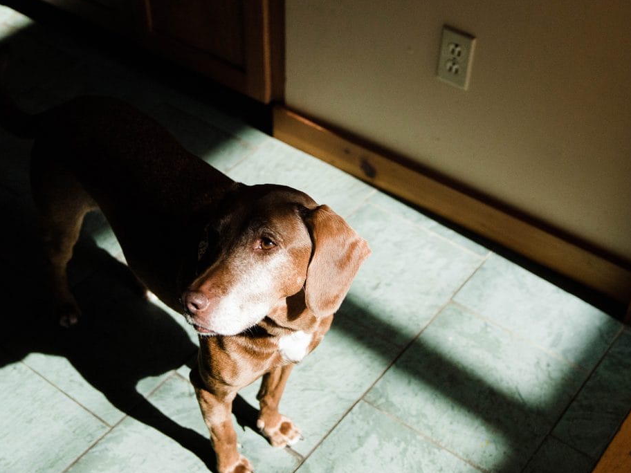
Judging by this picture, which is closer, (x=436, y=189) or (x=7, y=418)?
(x=7, y=418)

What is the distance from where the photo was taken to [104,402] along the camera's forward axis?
2.25 metres

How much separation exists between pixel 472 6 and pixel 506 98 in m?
0.29

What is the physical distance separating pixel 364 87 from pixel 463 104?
1.25ft

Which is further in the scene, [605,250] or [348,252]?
[605,250]

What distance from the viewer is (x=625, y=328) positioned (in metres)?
2.51

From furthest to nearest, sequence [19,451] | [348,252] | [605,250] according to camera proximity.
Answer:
[605,250]
[19,451]
[348,252]

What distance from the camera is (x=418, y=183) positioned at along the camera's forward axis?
2797 millimetres

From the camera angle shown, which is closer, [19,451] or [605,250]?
[19,451]

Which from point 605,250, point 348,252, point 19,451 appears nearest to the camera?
point 348,252

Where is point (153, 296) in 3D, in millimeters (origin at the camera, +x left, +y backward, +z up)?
(515, -2529, -191)

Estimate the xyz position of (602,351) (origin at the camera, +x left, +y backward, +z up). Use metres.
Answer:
(-0.86, -2.44, -0.35)

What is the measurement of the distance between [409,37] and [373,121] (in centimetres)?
38

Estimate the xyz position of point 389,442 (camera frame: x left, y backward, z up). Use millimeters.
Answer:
(-201, -2195, -565)

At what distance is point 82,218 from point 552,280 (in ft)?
4.89

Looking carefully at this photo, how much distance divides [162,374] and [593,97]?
4.75 feet

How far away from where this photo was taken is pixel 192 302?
1.47 meters

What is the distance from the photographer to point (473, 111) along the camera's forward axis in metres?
2.53

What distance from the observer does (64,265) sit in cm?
233

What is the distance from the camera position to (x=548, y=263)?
265cm

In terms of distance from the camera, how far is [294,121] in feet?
9.86

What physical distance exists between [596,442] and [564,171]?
31.2 inches

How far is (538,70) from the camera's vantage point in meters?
2.32
